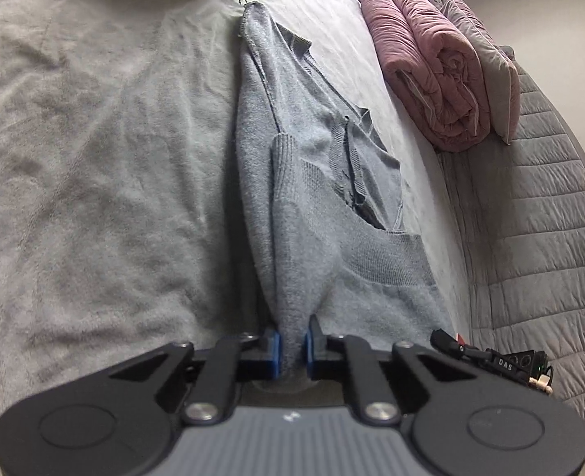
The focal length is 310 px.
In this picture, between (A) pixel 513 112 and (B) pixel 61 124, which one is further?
(A) pixel 513 112

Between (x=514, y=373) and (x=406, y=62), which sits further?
(x=406, y=62)

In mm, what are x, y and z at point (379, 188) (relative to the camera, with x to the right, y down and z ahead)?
(122, -70, 416)

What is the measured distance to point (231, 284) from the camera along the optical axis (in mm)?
180

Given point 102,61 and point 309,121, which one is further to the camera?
point 309,121

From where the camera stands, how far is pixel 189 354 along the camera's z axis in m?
0.089

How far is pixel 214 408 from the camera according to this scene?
6.2 cm

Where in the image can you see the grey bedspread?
(90, 165)

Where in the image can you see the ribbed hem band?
(386, 264)

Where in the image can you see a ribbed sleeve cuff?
(283, 153)

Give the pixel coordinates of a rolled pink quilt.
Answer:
(431, 79)

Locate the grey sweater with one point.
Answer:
(320, 190)

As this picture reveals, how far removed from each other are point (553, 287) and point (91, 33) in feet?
3.851

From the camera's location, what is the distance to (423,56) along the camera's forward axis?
778 mm

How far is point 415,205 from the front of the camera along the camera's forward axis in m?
0.592

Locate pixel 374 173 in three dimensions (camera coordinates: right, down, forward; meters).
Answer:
(0.114, -0.091, 0.415)

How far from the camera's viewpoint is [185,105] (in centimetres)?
18.8

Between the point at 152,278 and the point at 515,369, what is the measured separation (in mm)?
373

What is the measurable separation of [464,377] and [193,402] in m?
0.077

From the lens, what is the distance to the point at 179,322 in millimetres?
147

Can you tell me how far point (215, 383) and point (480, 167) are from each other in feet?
4.066

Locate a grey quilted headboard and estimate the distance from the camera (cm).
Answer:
(550, 215), 81.3 cm

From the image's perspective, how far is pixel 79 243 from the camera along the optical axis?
11.5 cm
